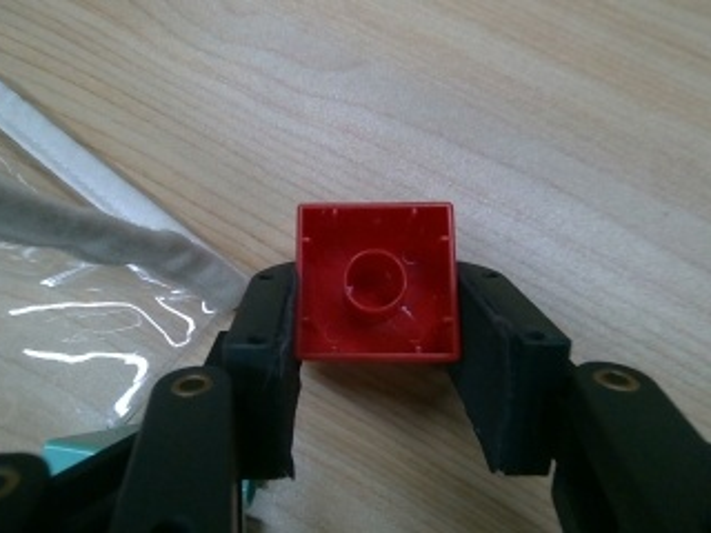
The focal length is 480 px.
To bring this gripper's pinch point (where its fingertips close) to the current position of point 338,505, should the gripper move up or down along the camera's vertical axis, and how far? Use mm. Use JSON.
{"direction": "down", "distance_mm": 45}

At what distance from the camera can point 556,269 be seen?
11.7 cm

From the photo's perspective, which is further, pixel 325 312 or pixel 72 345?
pixel 72 345

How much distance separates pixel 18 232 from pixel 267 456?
102 mm

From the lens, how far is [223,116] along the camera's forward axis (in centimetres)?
13.1

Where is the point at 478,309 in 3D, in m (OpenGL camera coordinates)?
(0.020, -0.007, -0.081)

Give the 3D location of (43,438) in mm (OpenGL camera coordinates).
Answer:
(-77, -43, -115)

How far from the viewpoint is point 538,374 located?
0.234 feet

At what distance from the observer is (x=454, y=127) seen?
12.6cm

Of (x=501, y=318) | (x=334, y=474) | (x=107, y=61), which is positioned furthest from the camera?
(x=107, y=61)

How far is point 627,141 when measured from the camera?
12.2 cm

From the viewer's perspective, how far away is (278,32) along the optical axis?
0.445 feet

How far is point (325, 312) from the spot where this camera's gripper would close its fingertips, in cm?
2.2

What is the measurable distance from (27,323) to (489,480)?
4.75 inches

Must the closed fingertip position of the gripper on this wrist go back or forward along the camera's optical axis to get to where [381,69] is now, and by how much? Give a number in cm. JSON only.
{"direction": "forward", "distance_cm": 1.9}

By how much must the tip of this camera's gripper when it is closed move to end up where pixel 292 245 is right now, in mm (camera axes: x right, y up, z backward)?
(-19, 14, -9)

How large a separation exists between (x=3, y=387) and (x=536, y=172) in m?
0.146

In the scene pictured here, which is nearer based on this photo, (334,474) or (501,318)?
(501,318)

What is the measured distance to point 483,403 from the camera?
0.266 ft

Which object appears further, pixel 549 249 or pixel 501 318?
pixel 549 249

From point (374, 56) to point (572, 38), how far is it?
52mm

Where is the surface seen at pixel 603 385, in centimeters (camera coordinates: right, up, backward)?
(3.5, -1.7, -6.9)

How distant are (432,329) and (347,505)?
0.048 metres

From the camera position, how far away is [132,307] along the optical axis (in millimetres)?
121

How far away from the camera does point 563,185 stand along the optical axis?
121 mm

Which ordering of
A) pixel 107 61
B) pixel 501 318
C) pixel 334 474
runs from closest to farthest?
pixel 501 318 → pixel 334 474 → pixel 107 61

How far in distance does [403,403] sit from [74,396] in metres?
0.081
